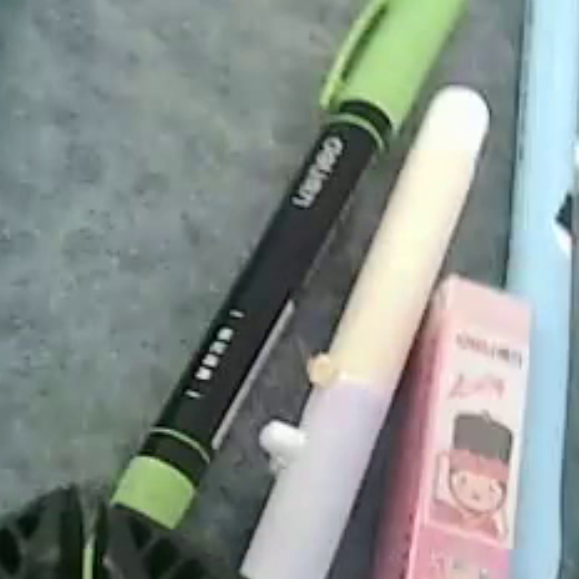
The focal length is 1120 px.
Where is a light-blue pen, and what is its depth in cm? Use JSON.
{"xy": [547, 200], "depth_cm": 20.3}
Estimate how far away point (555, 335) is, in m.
0.191
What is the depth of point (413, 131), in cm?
20.7
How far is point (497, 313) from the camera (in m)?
0.184
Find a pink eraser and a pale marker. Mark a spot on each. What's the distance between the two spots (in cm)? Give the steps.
Pink eraser: at (450, 470), depth ≈ 17.1 cm
Pale marker: at (373, 320), depth ≈ 18.2 cm
Offset across the image ≈ 2.5 cm
Depth offset = 18.2 - 17.1 = 1.1 cm
Distance = sqrt(offset across the image^2 + depth offset^2) = sqrt(2.5^2 + 1.1^2) = 2.7 cm
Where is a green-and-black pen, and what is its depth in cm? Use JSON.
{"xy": [275, 238], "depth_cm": 18.1}
